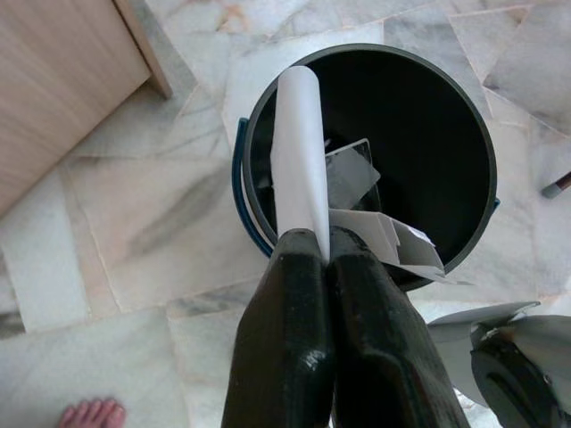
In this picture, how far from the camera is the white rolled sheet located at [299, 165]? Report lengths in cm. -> approx. 9.8 cm
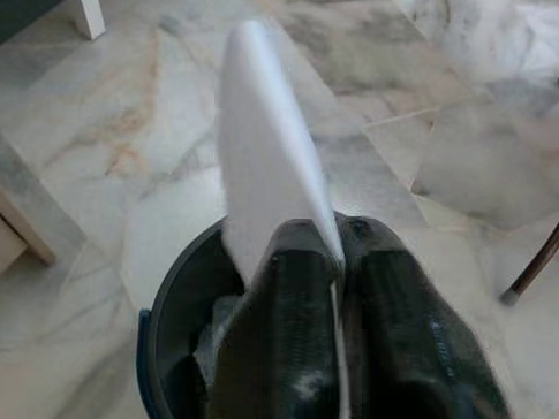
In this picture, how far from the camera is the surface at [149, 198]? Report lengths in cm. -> approx. 80.1 cm
